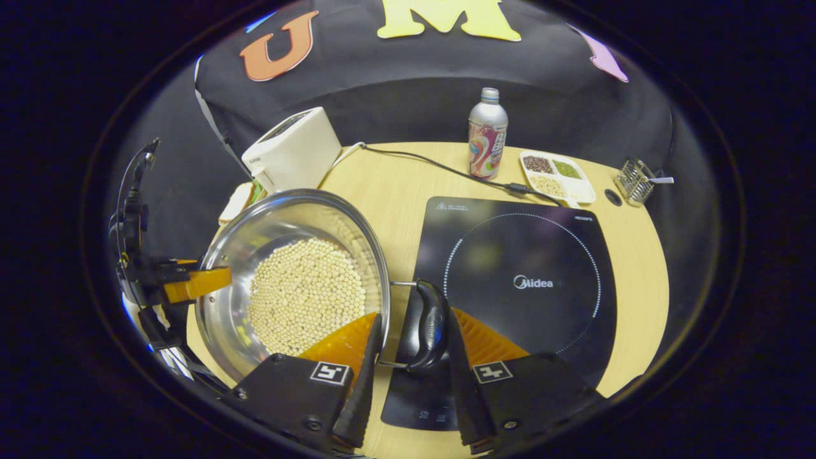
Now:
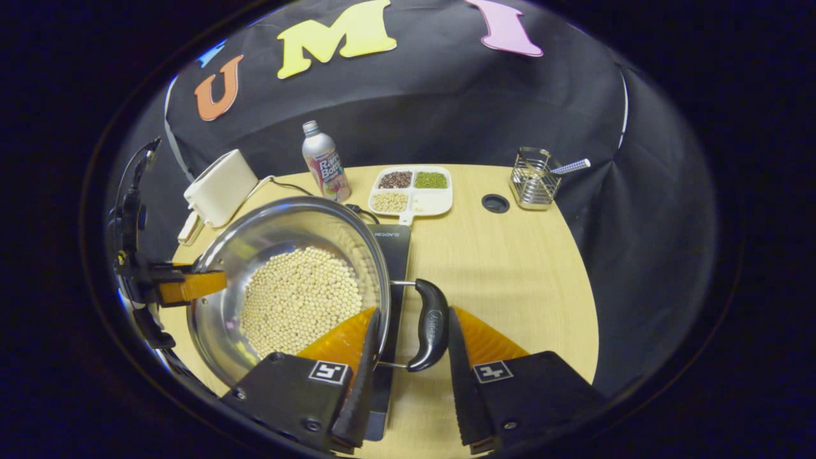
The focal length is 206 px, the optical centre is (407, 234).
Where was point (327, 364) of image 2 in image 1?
on the gripper
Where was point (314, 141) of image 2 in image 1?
[493, 110]
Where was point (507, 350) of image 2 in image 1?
on the gripper
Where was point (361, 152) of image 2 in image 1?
hidden
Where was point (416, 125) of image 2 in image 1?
[535, 114]
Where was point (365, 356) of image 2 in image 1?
on the gripper
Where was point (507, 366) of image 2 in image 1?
on the gripper
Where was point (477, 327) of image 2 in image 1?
on the gripper
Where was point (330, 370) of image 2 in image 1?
on the gripper
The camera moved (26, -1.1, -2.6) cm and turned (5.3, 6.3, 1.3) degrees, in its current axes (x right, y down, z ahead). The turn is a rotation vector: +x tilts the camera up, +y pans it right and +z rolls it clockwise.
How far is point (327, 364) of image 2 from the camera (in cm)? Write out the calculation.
Same point in image 1: it moves with the camera, so can't triangulate
Depth by eye ≈ 6.5 cm
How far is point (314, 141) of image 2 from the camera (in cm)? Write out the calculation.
Same point in image 1: (493, 110)
Lens distortion: too large to triangulate
Depth by eye ≈ 29.5 cm
